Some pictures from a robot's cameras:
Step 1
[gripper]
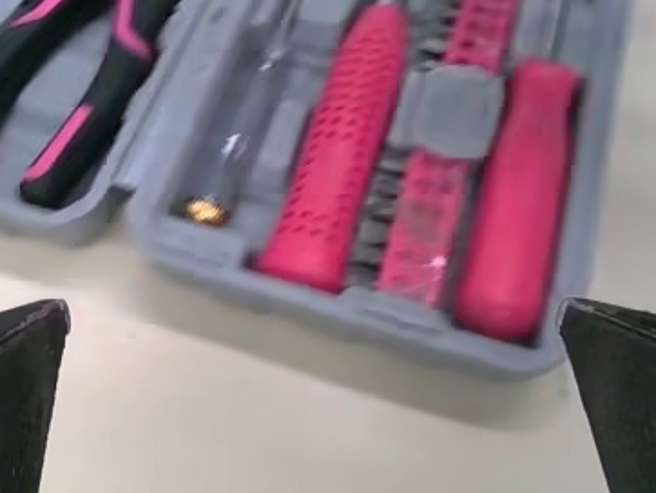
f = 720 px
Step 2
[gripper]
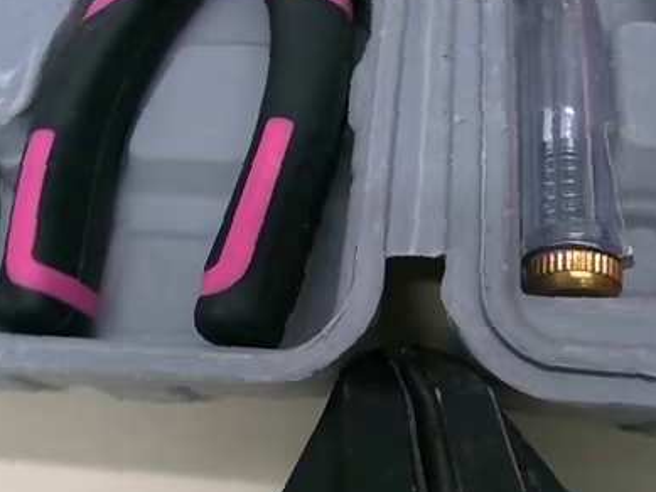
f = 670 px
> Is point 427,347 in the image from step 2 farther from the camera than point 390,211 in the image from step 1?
No
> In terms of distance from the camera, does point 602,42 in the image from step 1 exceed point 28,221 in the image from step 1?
Yes
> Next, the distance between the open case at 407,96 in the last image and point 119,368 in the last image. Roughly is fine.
5 cm
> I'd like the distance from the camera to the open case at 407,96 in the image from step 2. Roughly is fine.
9 cm
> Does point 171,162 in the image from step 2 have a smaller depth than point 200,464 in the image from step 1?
Yes
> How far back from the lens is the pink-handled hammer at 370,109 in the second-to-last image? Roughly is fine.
21 cm
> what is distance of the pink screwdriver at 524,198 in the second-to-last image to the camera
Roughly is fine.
20 cm
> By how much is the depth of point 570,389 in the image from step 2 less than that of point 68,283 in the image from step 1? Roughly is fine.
13 cm
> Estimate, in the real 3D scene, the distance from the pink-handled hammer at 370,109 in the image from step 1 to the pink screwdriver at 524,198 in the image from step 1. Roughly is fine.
5 cm
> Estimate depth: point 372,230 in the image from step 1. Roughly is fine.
20 cm
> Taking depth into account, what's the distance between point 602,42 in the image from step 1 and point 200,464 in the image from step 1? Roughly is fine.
18 cm
